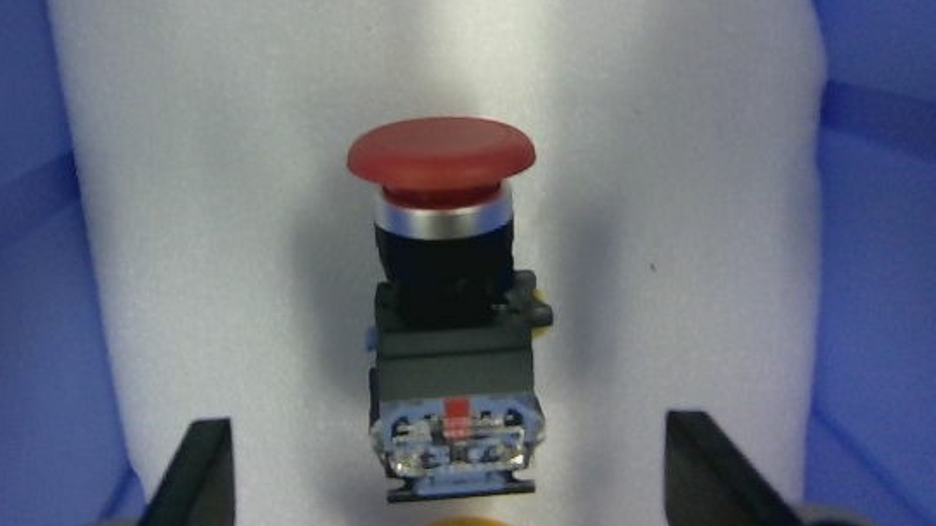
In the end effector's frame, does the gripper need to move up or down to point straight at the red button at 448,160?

up

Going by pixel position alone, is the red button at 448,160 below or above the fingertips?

above

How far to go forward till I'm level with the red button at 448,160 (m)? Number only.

0.013

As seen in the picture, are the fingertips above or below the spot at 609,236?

below

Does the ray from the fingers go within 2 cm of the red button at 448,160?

no

